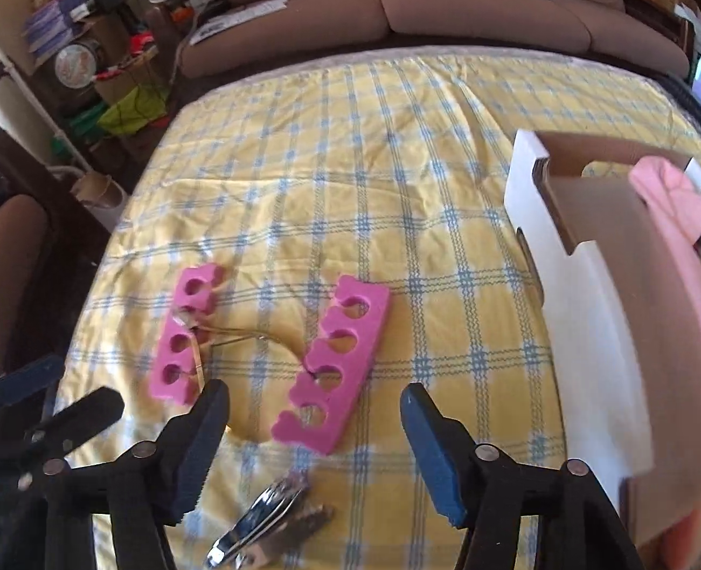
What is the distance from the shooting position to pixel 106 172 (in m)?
0.977

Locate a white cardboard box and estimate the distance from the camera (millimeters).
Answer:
[585, 285], 108 millimeters

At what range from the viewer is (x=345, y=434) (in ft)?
0.482

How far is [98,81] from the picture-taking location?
75.9 cm

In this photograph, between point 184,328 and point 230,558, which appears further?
point 184,328

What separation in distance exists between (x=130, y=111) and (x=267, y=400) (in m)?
1.178

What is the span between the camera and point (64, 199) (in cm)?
54.3

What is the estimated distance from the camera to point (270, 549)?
0.115m

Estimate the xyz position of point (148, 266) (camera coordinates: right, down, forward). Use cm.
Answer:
(-15.6, -1.6, 22.5)

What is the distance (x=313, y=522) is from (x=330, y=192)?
20.1 centimetres

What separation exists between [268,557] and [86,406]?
109 mm

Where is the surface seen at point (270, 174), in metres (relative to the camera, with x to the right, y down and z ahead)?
(-0.063, -0.090, 0.252)

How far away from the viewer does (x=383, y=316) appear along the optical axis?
0.557 feet

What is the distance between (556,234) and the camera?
5.14 inches

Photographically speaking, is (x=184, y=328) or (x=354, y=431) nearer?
(x=354, y=431)

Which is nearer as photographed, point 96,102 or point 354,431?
point 354,431

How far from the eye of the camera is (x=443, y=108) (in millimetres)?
264

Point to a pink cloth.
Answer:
[672, 198]

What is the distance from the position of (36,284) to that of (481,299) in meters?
0.775
